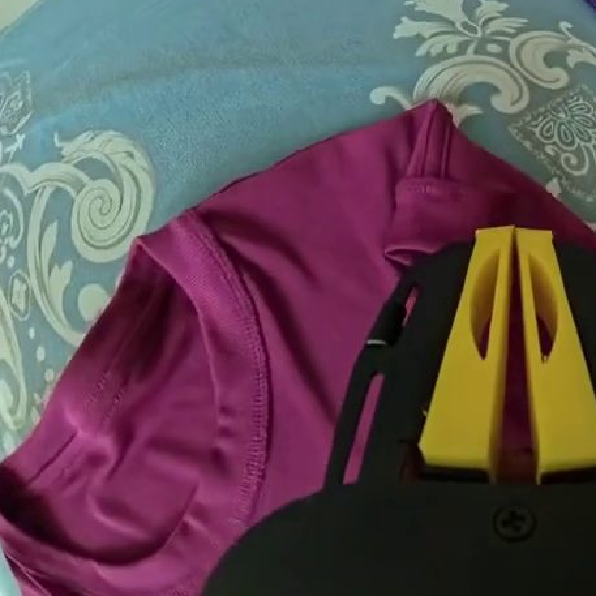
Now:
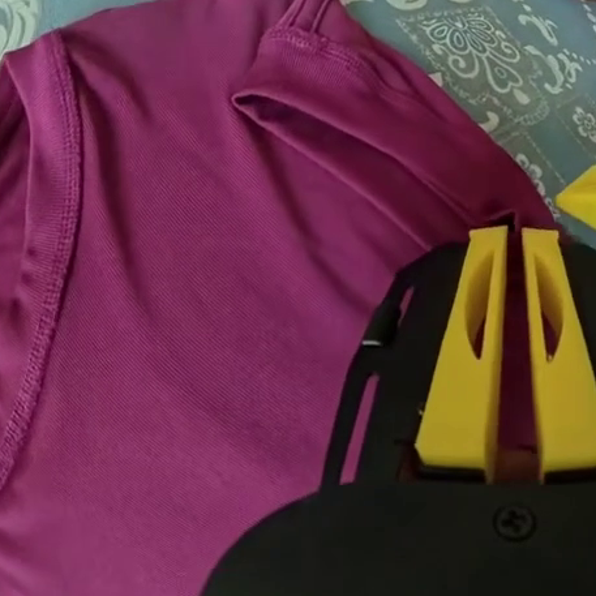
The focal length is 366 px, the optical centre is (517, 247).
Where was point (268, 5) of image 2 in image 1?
[394, 148]
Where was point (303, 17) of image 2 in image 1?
[430, 162]
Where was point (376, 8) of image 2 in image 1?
[487, 120]
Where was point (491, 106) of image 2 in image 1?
out of view
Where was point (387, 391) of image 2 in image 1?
on the gripper
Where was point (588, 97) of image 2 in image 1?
out of view
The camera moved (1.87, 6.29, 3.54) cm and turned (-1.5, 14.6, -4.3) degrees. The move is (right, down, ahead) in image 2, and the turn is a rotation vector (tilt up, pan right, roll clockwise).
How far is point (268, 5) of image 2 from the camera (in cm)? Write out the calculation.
Same point in image 1: (394, 148)
Lens distortion: too large to triangulate
Estimated depth ≈ 15.0 cm
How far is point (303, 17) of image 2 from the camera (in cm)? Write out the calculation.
Same point in image 1: (430, 162)
Lens distortion: too large to triangulate
Estimated depth ≈ 15.7 cm
